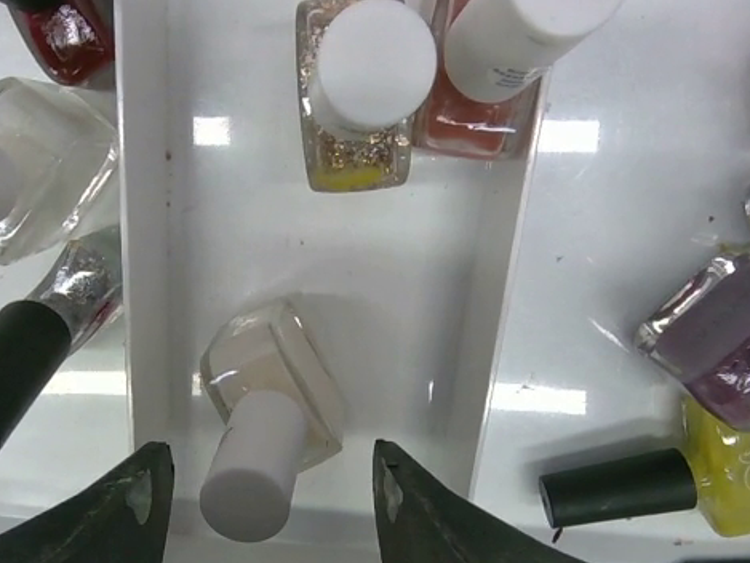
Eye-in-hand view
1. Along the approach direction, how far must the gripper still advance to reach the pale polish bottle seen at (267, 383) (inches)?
Roughly 0.4 in.
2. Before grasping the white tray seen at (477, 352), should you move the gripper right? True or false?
True
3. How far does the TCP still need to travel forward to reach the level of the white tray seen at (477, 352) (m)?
0.018 m forward.
